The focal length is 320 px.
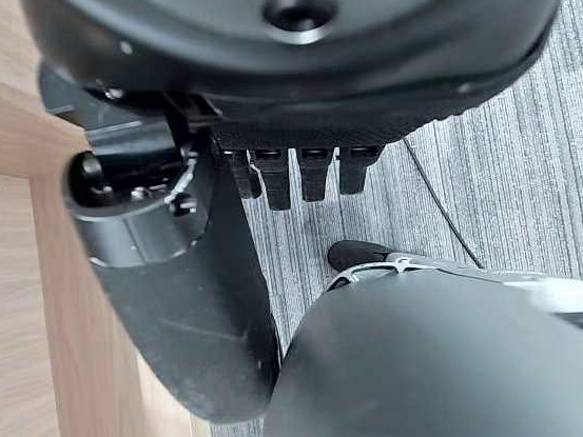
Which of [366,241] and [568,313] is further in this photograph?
[366,241]

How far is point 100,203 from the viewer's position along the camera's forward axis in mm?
58

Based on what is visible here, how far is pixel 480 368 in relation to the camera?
0.228 feet

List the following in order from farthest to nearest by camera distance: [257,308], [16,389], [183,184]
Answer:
[16,389]
[257,308]
[183,184]

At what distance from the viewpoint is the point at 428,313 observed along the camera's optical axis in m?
0.091

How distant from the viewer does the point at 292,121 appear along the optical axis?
6.2 centimetres

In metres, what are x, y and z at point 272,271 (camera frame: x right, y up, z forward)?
(-0.037, -0.103, 0.613)

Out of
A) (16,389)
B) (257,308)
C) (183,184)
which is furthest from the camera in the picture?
(16,389)

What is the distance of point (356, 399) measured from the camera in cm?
6.6

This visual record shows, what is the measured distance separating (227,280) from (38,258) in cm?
61.5

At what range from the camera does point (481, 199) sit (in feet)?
1.829

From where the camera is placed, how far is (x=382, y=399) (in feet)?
0.215

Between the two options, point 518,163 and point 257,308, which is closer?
point 257,308

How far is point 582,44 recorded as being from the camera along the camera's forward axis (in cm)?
54.5

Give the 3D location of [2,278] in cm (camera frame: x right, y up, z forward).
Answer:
(-43.3, -9.0, 45.6)

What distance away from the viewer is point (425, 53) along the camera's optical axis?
48mm

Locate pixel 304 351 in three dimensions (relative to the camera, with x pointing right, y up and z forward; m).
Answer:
(0.004, -0.038, 0.089)

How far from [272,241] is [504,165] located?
42.3cm

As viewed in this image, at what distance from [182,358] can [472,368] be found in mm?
67

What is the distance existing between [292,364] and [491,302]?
61 millimetres

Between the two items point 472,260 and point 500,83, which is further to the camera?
point 472,260

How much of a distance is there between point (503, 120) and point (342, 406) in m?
0.640

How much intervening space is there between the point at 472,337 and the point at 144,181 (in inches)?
3.30
